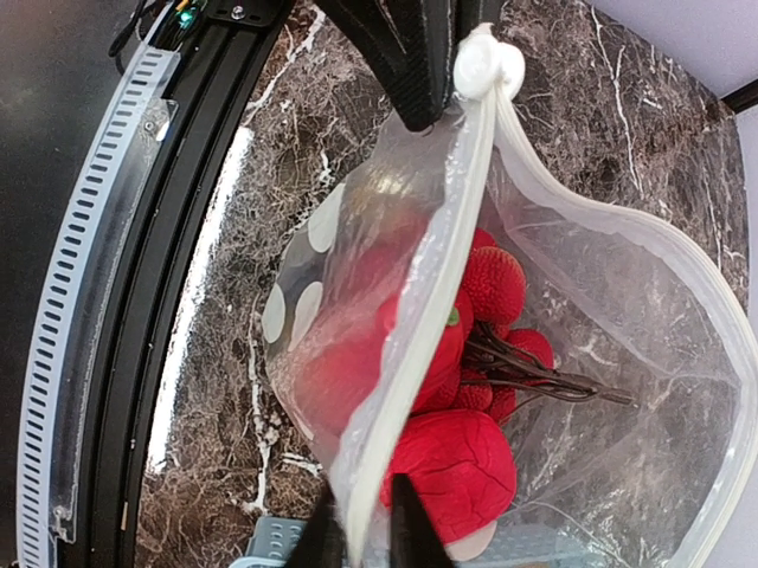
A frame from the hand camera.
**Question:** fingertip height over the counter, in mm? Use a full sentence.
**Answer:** The fingertips are 216mm off the counter.

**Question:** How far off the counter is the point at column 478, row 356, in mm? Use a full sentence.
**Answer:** Relative to the counter, the height of the point at column 478, row 356 is 126mm.

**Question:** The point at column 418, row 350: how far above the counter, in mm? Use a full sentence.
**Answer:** Relative to the counter, the height of the point at column 418, row 350 is 244mm.

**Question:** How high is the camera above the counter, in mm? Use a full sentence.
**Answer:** The camera is 312mm above the counter.

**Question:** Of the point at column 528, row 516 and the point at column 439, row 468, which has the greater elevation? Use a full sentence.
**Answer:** Of the point at column 528, row 516 and the point at column 439, row 468, the point at column 439, row 468 is higher.

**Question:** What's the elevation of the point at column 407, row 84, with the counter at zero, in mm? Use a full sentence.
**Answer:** The point at column 407, row 84 is 229mm above the counter.

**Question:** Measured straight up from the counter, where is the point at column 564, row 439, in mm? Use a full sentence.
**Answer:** Relative to the counter, the height of the point at column 564, row 439 is 0mm.

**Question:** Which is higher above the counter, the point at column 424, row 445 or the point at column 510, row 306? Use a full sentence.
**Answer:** The one that's higher is the point at column 424, row 445.

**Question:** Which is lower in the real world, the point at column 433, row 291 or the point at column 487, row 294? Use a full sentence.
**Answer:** The one that's lower is the point at column 487, row 294.

